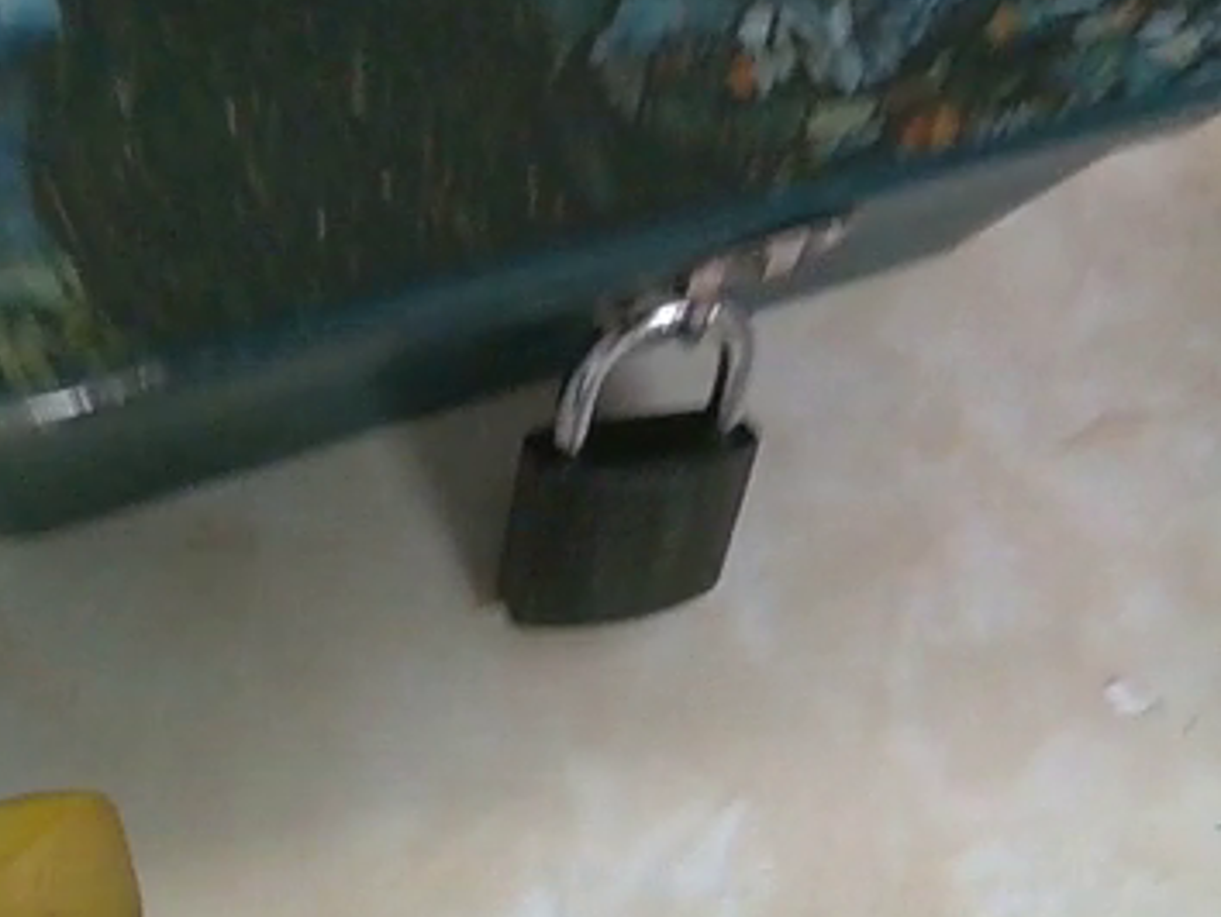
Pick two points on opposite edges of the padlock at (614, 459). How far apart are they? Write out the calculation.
True size ≈ 3.0 cm
Opposite edges: (527, 442), (747, 486)
Size in pixels = √((747 − 527)² + (486 − 442)²) = 224 px
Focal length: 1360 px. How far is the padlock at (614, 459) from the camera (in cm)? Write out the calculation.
Depth = focal length × true size ÷ size in pixels = 1360 × 3.0 ÷ 224 = 18.2 cm
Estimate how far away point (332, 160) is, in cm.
11.7
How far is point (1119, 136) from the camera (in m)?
0.164
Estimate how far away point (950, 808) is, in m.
0.210
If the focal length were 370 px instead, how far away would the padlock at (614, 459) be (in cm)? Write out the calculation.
Depth = focal length × true size ÷ size in pixels = 370 × 3.0 ÷ 224 = 5.0 cm
